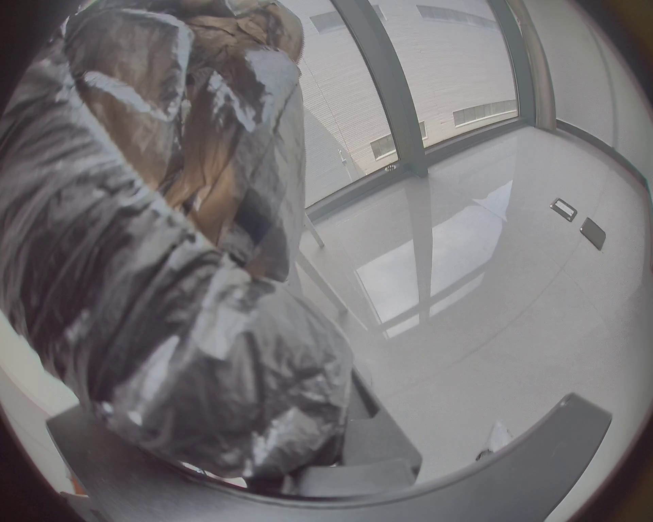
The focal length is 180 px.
> What's the camera's distance to the spot at [392, 210] (inches)? A rough figure will do. Write numbers in words.
Thirty-one inches.
> How far does the camera sit from the spot at [434, 212] (inches)? A rough figure will do. Write numbers in words.
Twenty-six inches.
> From this vantage point, how far off is the spot at [428, 343] (inches)? A rough figure will do. Write numbers in words.
Fifteen inches.
> how far away is the spot at [422, 280] from the camera in this shot
Report lengths in inches. A rough figure will do. Write numbers in words.
Twenty inches.
> How far away from the viewer does the spot at [462, 345] sit (inches)? A rough figure will do. Write numbers in words.
Fourteen inches.
> How far is it from the spot at [434, 212] over to the spot at [433, 394] (inches)? A rough figure will do. Write numbers in words.
Twenty-six inches.
